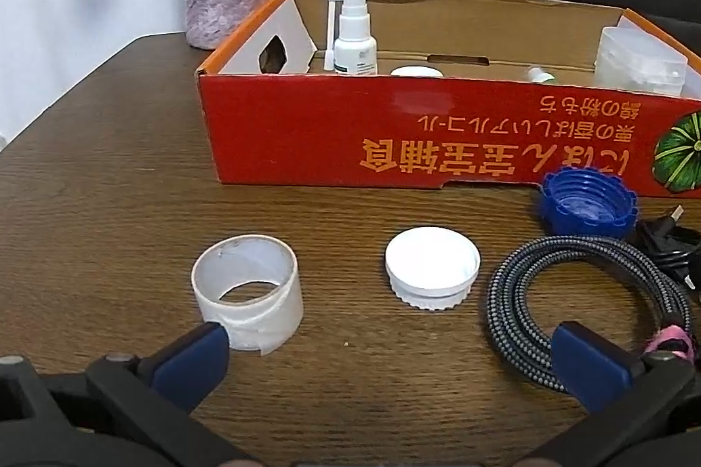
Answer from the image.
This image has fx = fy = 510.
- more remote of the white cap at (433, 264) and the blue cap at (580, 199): the blue cap
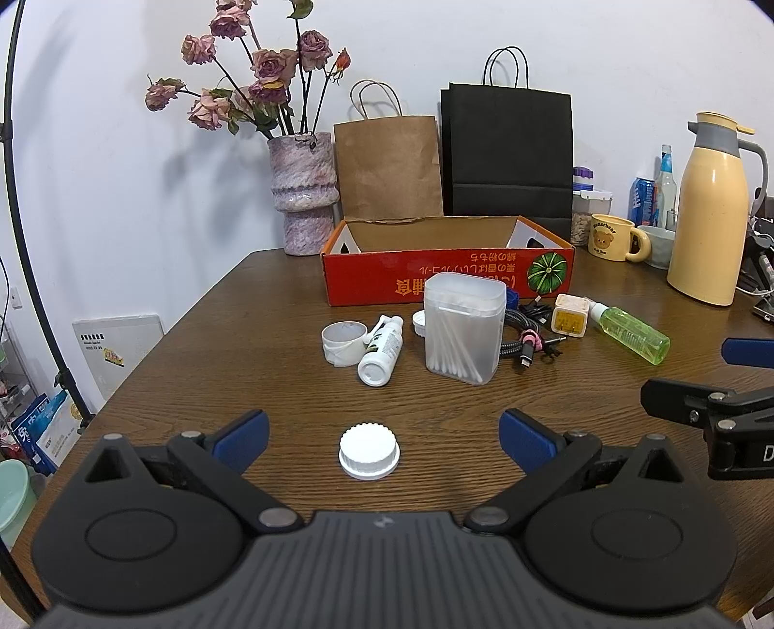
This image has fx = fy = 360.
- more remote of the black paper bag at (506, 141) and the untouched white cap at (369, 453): the black paper bag
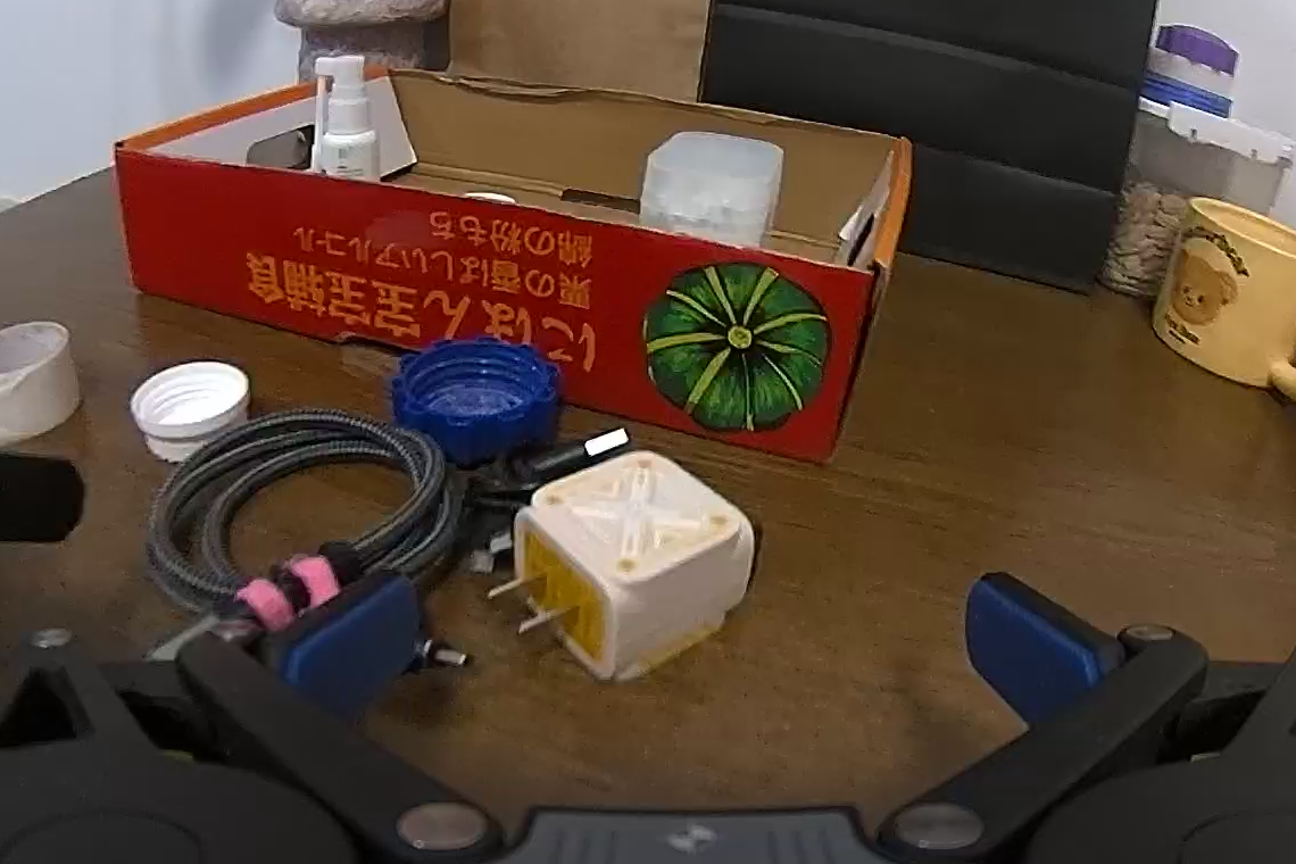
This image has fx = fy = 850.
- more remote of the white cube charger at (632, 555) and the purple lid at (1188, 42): the purple lid
